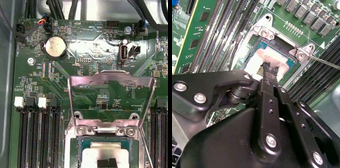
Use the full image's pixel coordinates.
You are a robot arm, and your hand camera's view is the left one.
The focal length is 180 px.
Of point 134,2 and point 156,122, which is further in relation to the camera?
point 156,122

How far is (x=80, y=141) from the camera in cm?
16.7

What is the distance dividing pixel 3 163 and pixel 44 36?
0.412 ft

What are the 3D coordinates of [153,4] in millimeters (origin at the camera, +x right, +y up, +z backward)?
(77, 89, -201)

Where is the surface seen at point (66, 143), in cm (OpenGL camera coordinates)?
(-1.6, -5.5, -17.0)

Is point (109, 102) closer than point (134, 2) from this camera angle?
No

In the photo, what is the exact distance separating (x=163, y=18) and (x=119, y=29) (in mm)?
55

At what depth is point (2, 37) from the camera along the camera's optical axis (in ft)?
0.544

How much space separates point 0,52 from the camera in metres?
0.162

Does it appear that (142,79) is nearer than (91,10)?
Yes

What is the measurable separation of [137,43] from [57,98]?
0.317ft

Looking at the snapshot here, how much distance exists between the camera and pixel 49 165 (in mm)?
169

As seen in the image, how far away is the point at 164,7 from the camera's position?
0.627ft

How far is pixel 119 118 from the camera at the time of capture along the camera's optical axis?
6.82 inches

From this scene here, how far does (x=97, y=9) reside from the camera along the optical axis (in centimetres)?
20.3

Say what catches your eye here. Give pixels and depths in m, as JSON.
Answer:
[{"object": "cpu", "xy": [93, 159], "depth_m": 0.162}]

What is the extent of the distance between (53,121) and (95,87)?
50 millimetres

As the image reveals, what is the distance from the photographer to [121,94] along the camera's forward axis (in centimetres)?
17.6
